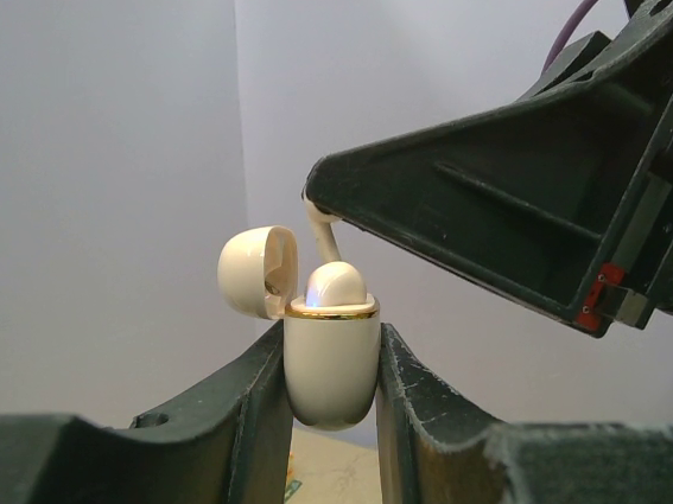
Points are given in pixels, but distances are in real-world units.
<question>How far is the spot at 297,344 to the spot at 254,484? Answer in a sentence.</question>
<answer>The distance of the spot at 297,344 from the spot at 254,484 is about 0.032 meters.</answer>
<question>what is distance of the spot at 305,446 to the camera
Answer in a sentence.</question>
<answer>Measured from the camera, the spot at 305,446 is 0.810 meters away.</answer>
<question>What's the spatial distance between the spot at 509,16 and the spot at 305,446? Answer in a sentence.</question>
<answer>A string stretched from the spot at 509,16 to the spot at 305,446 would measure 0.747 meters.</answer>
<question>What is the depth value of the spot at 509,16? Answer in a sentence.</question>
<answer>Looking through the camera, the spot at 509,16 is about 0.611 meters away.</answer>
